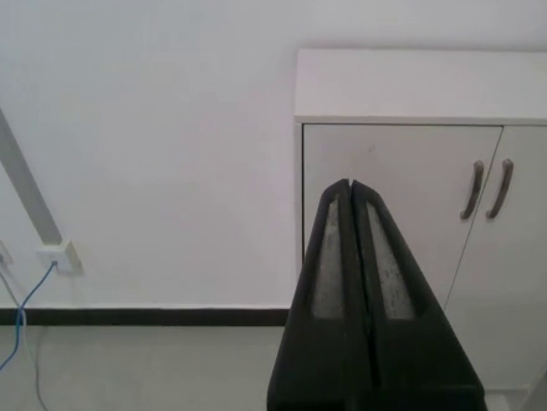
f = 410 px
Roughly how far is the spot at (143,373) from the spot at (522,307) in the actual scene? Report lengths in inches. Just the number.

33

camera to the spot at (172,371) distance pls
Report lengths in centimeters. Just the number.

99

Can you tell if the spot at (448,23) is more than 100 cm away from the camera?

No

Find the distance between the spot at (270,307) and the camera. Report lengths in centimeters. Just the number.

102

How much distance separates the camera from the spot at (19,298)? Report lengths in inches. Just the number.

41

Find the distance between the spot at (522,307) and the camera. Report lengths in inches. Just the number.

24

